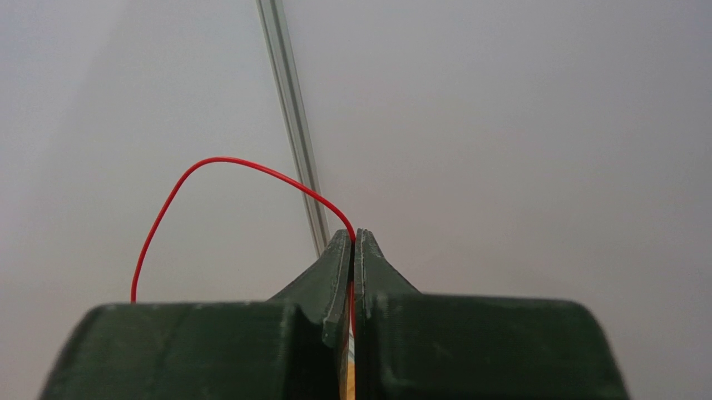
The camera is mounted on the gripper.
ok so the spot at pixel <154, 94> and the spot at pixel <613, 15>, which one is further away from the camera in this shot The spot at pixel <154, 94>
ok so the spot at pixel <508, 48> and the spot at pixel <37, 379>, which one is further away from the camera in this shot The spot at pixel <37, 379>
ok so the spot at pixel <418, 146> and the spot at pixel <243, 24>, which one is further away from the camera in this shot The spot at pixel <243, 24>
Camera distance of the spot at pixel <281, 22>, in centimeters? 56.4 cm
